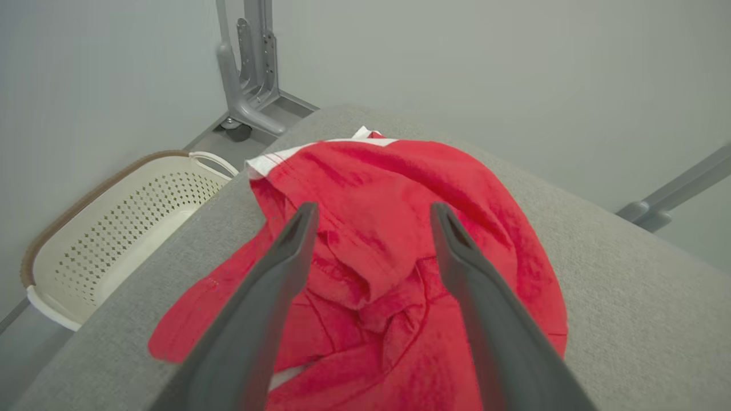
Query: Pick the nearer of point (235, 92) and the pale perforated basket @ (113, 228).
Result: pale perforated basket @ (113, 228)
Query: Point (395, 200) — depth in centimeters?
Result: 17.0
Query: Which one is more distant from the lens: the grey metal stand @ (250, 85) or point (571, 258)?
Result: grey metal stand @ (250, 85)
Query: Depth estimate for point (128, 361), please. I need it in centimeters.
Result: 17.0
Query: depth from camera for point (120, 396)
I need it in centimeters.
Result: 15.8
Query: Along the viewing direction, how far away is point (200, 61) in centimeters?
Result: 54.9
